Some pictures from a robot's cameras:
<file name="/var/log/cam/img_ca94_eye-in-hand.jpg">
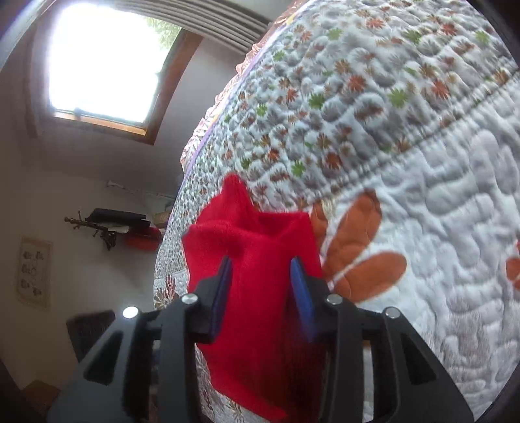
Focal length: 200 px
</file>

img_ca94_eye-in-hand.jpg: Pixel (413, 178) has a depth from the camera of 9 centimeters.
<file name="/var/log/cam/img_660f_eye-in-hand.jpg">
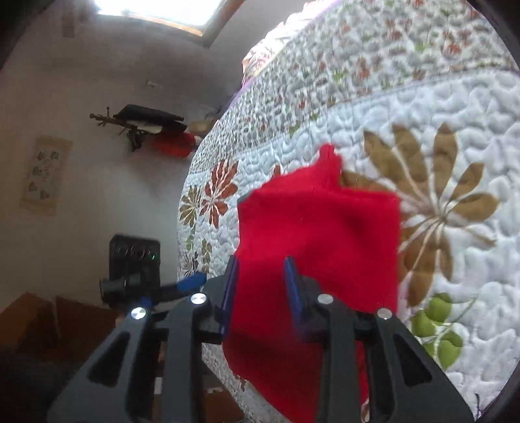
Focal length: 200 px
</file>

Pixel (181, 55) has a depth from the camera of 146 centimeters.
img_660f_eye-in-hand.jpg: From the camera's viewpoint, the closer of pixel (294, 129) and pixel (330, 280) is pixel (330, 280).
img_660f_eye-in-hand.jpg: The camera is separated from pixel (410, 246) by 10 centimeters.
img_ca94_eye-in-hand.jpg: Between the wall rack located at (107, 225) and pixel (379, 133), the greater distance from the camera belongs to the wall rack located at (107, 225).
